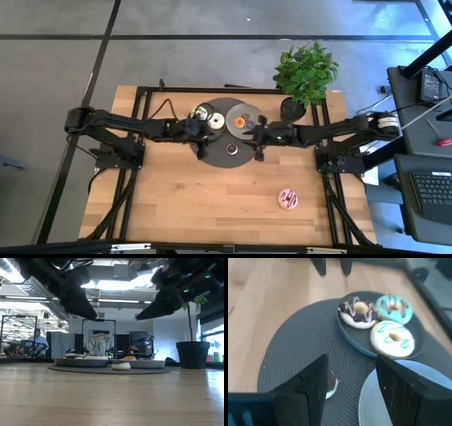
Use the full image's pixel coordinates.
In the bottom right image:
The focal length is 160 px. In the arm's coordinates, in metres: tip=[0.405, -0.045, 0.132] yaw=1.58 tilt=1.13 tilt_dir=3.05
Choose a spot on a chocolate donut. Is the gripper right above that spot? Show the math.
Chocolate donut: at (332, 384)
Where the gripper would land: (322, 421)
Error right in the image ≈ 0.011 m
Error up in the image ≈ 0.049 m
Image right, in the arm's axes = (cos(yaw), sin(yaw)) = (cos(1.58), sin(1.58)) = (-0.009, 1.000)
Image up, in the arm's axes = (-sin(yaw), cos(yaw)) = (-1.000, -0.009)
Move = error right × image right + error up × image up = 0.011 × (-0.009, 1.000) + 0.049 × (-1.000, -0.009) = (-0.049, 0.011) m
Target = tip + move = (0.405, -0.045) + (-0.049, 0.011) = (0.356, -0.034) m
Distance to move = √((-0.049)² + 0.011²) = 0.050 m
Lined up (within 0.02 m)? 0.050 ≥ 0.02, so no
